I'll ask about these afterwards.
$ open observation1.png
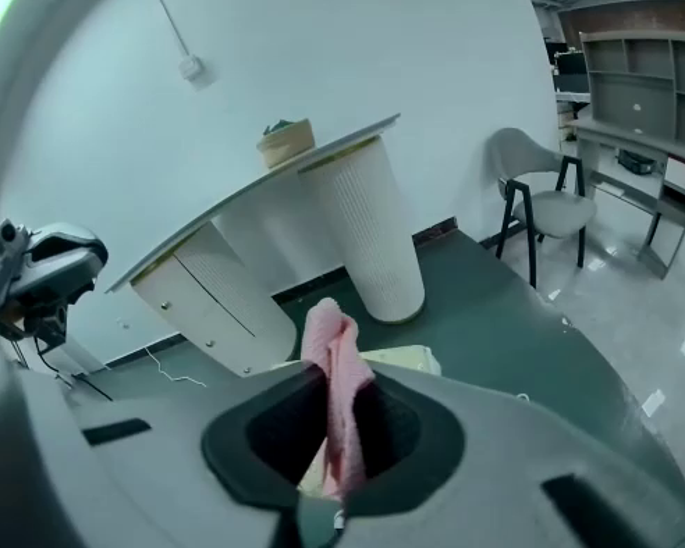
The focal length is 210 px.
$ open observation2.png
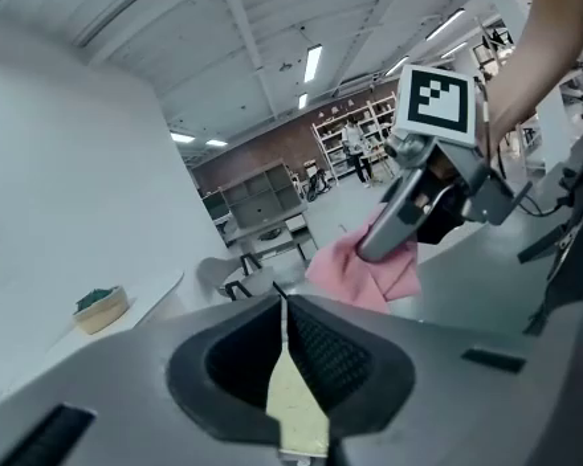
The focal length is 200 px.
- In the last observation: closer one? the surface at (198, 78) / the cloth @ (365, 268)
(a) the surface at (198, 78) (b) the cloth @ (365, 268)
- b
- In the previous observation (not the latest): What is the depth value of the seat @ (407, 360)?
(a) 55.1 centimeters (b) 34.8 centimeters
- b
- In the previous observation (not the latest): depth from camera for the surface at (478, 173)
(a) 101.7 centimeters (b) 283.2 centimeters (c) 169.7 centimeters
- a
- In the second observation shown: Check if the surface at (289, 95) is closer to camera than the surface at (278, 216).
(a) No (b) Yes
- a
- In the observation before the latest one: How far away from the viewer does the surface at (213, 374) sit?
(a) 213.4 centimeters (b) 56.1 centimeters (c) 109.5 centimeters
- c
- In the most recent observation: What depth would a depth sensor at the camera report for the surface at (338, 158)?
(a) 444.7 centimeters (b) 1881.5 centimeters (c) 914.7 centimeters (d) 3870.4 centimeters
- a
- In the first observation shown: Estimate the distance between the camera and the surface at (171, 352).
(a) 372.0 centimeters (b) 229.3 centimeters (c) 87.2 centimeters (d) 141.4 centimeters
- d
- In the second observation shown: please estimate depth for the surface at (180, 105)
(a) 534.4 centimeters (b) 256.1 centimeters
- b
